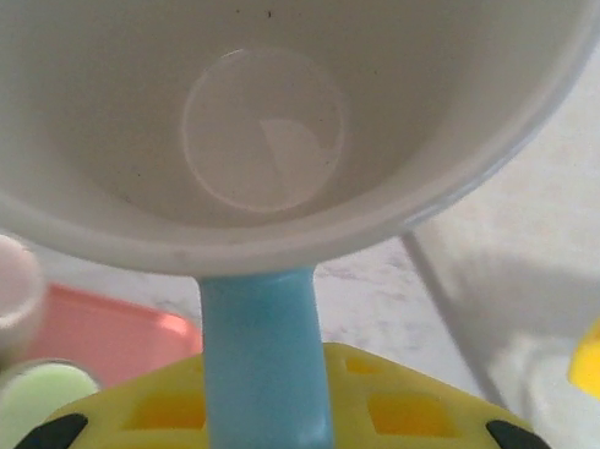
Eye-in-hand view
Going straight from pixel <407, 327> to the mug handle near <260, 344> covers 59.7 cm.
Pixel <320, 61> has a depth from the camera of 12.6 cm.
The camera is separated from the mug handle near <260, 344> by 5.5 cm.
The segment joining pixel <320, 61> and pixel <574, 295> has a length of 63.9 cm.
